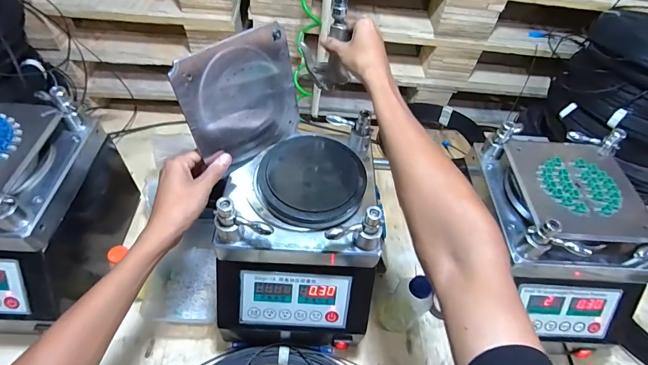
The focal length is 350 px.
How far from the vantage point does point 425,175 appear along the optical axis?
33.8 centimetres

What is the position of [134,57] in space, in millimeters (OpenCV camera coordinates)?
(-501, -331, 911)

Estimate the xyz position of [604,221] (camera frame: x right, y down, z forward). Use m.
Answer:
(0.375, 0.052, 0.462)

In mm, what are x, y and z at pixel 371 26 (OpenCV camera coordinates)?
(65, -214, 475)

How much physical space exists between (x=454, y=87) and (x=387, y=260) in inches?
22.04

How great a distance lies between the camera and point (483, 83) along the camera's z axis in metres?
0.96

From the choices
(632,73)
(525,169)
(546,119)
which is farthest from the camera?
(546,119)

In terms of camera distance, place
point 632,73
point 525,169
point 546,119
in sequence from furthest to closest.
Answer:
point 546,119
point 632,73
point 525,169

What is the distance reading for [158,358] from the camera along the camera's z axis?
559mm

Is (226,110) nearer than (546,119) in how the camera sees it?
Yes

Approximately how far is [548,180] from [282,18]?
2.144 ft

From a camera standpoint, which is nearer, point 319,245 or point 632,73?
point 319,245

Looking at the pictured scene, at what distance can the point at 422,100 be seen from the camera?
100.5 cm

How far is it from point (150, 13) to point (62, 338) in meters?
0.73

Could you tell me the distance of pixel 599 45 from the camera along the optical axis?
68.8 cm

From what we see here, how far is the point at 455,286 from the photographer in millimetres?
283

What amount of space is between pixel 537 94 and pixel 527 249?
699mm

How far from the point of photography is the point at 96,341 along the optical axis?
0.34 m

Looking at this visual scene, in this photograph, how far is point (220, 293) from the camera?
485mm

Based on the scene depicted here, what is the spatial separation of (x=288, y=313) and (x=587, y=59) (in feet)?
2.76

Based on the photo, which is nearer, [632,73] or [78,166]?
[78,166]

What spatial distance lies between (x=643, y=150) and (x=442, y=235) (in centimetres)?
64.6

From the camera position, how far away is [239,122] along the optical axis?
0.48 m
